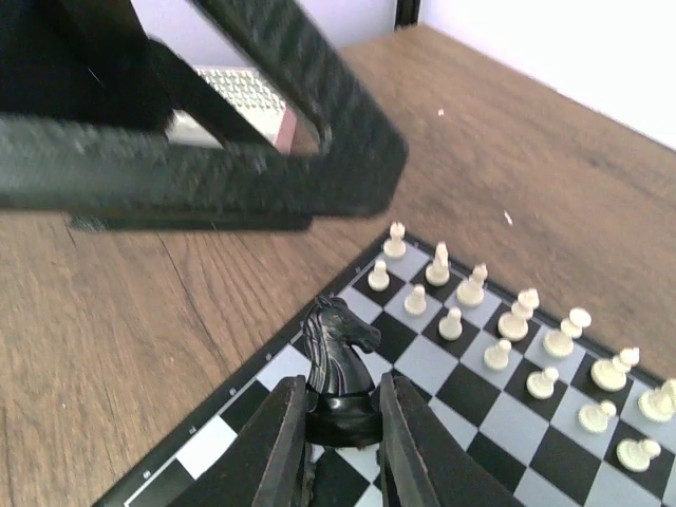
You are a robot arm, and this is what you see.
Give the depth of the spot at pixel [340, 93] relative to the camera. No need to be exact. 65 millimetres.
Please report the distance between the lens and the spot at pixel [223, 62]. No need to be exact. 591 millimetres.
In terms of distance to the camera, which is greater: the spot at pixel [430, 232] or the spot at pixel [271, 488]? The spot at pixel [430, 232].
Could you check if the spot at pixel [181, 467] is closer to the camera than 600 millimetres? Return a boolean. True
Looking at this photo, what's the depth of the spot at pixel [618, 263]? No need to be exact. 352 millimetres.
